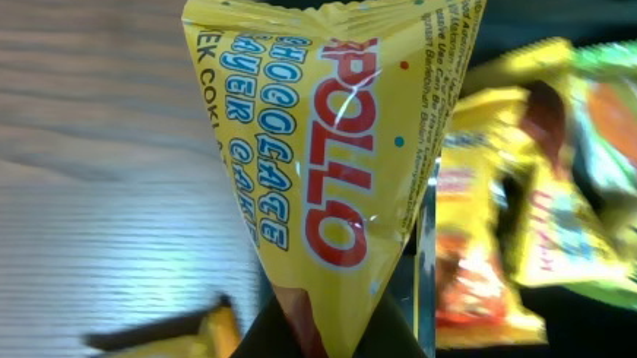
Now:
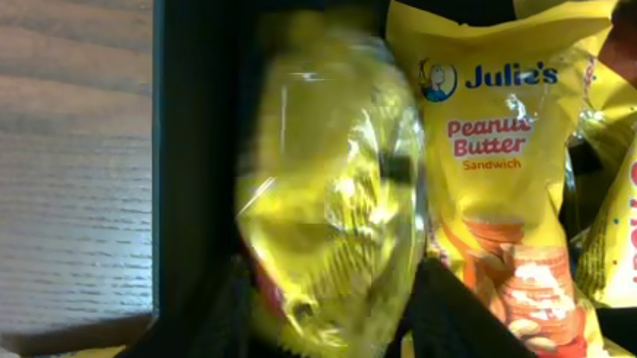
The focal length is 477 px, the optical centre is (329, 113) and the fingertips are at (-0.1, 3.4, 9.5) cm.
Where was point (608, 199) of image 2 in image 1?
[521, 218]
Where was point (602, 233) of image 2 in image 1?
[518, 238]
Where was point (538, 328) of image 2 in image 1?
[479, 302]
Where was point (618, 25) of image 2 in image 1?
[527, 103]
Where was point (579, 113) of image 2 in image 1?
[505, 161]
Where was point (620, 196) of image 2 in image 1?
[528, 215]
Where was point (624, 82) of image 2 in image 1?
[530, 140]
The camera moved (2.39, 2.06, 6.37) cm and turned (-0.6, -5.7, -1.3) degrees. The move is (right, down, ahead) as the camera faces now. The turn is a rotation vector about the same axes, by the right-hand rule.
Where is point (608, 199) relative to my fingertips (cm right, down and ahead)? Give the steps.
Same point in image 1: (521, 218)
Lens distortion: small
Corrected for the turn = (521, 218) rotated by (0.6, 5.7, 1.3) degrees = (576, 223)
Disparity in x = 576 − 608 = -32 px
Pixels from centre = 576 − 329 = 247 px
Depth = (focal length × move right − pixels from centre × move ahead) ÷ disparity = (477 × 2.39 − 247 × 6.37) ÷ (-32) = (1140.03 − 1573.39) ÷ (-32) = -433.36 ÷ (-32) = 13.5 cm
Right of the camera = (x − centre x) × depth ÷ focal length = (608 − 329) × 13.5 ÷ 477 = 7.9 cm
Down from the camera = (y − centre y) × depth ÷ focal length = (199 − 113) × 13.5 ÷ 477 = 2.4 cm
Offset = (right, down, depth) − fingertips = (7.9, 2.4, 13.5) − (-0.1, 3.4, 9.5) = (8.0, -1.0, 4.0) cm
Between the fingers? no
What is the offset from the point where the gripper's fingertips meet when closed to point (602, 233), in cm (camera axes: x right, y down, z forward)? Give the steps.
Same point in image 1: (518, 238)
Lens distortion: small
Corrected for the turn = (518, 238) rotated by (0.6, 5.7, 1.3) degrees = (572, 243)
Disparity in x = 572 − 602 = -30 px
Pixels from centre = 572 − 329 = 243 px
Depth = (focal length × move right − pixels from centre × move ahead) ÷ disparity = (477 × 2.39 − 243 × 6.37) ÷ (-30) = (1140.03 − 1547.91) ÷ (-30) = -407.88 ÷ (-30) = 13.6 cm
Right of the camera ≈ 7.9 cm
Down from the camera ≈ 3.5 cm
Offset = (right, down, depth) − fingertips = (7.9, 3.5, 13.6) − (-0.1, 3.4, 9.5) = (8.0, 0.1, 4.1) cm
Between the fingers? no
